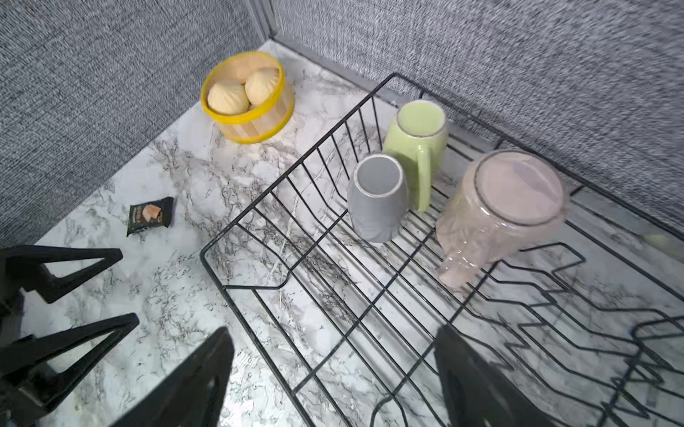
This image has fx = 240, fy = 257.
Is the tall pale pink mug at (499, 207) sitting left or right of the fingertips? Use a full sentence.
For alignment with the tall pale pink mug at (499, 207), the direction of travel is right.

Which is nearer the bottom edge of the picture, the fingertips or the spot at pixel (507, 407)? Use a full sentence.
The spot at pixel (507, 407) is closer to the bottom edge than the fingertips.

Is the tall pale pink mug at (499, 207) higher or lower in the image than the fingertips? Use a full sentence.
In the image, the tall pale pink mug at (499, 207) appears higher than the fingertips.

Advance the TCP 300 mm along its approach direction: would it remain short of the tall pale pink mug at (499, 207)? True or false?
false

